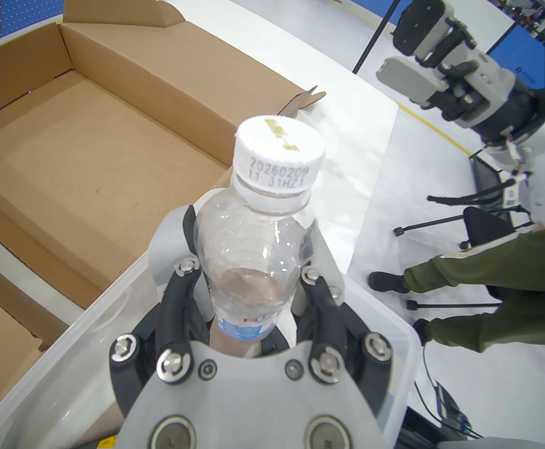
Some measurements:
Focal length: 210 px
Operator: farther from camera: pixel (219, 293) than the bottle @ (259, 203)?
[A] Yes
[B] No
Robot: [A]
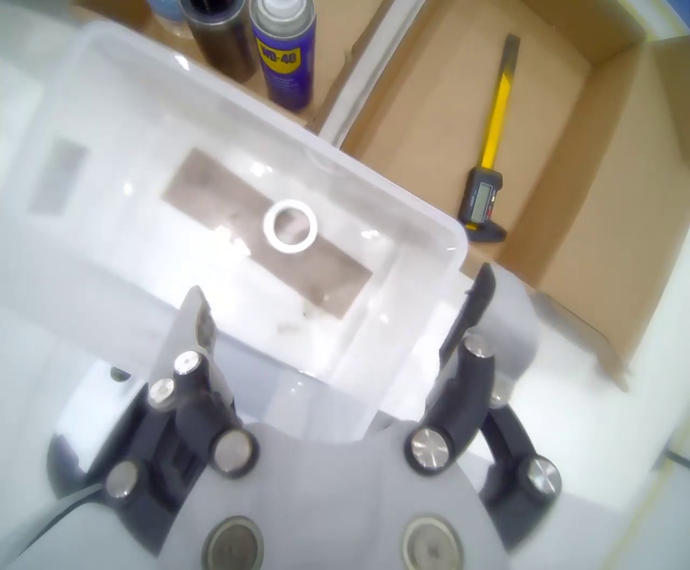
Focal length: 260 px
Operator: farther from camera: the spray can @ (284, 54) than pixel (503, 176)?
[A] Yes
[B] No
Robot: [B]
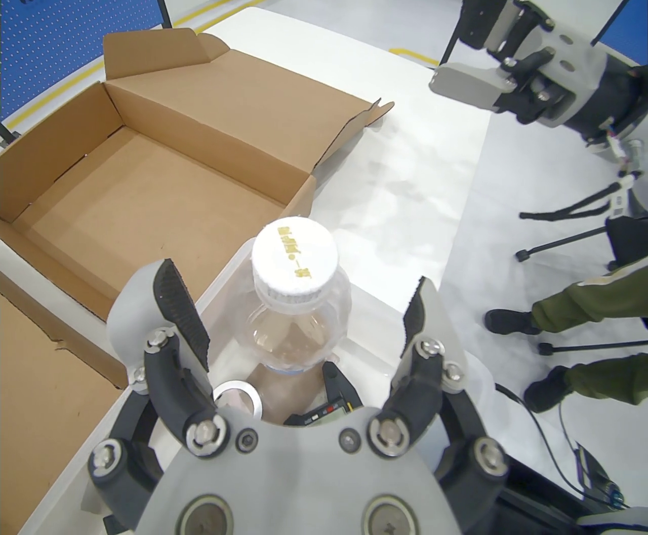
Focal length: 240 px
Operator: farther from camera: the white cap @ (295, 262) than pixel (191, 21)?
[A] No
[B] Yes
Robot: [A]
